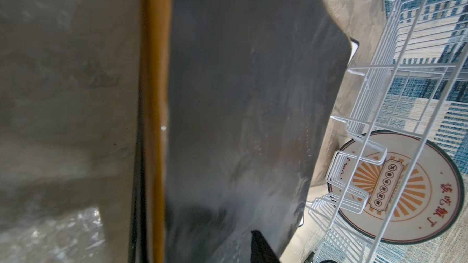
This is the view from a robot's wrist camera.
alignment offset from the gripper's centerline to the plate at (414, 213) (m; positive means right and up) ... 0.34, -0.15
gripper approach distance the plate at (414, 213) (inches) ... 6
